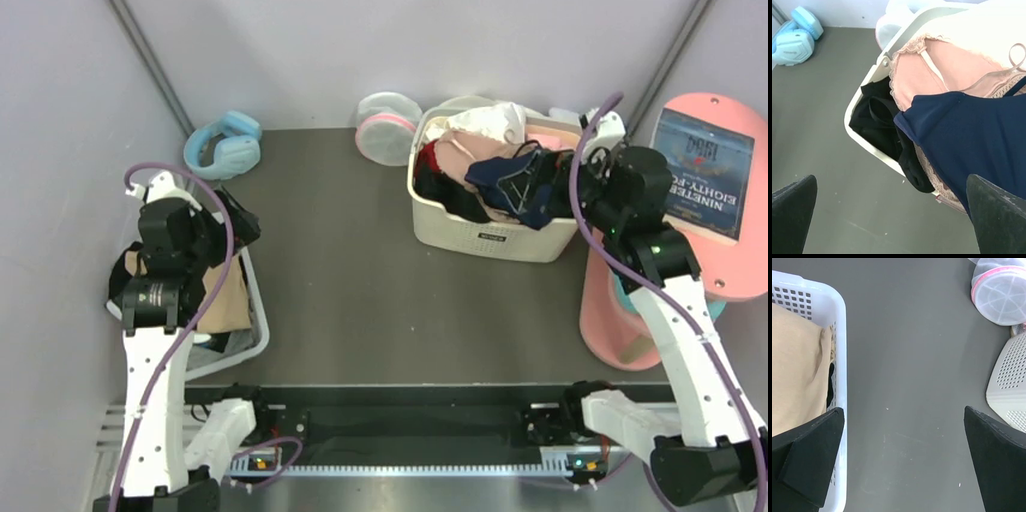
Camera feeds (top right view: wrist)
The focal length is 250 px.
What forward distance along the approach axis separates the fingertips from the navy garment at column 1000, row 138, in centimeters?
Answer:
8.8
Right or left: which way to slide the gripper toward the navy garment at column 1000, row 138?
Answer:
right
